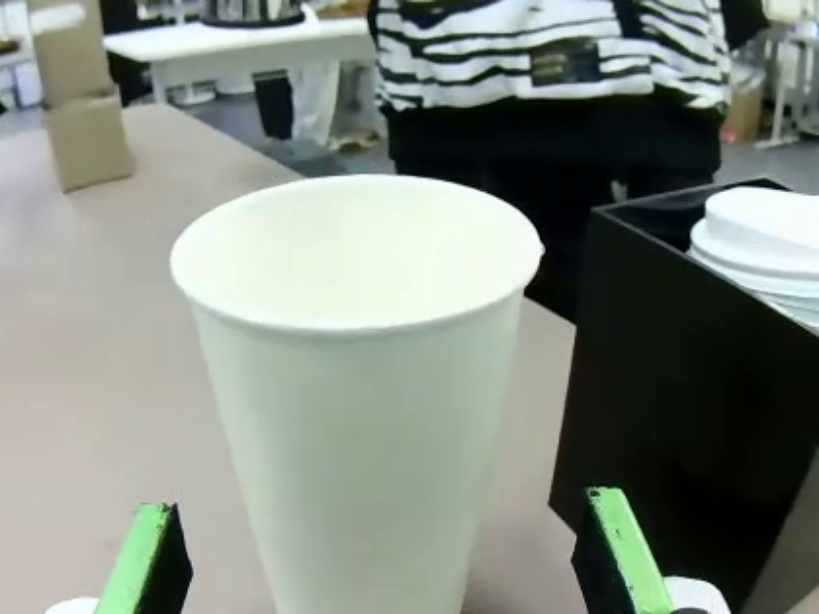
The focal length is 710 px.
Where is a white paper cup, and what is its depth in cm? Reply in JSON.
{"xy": [354, 298], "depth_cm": 22.1}
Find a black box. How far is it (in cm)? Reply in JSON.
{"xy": [755, 438], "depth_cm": 19.0}
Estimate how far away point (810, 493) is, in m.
0.181
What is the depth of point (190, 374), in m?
0.417
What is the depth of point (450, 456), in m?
0.163
